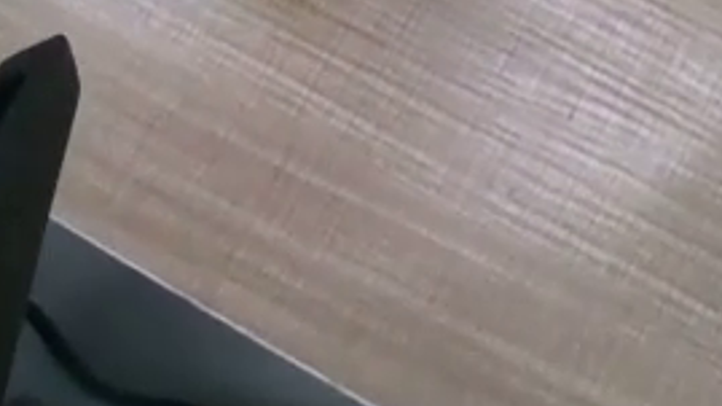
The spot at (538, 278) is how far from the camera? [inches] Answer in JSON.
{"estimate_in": 9.9}
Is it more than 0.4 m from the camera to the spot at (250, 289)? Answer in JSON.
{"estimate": false}
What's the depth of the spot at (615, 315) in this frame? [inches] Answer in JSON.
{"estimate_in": 9.8}
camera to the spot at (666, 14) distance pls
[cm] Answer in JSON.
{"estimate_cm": 25.8}
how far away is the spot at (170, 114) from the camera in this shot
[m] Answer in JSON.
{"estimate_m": 0.261}
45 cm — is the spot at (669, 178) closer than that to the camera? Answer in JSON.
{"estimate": true}
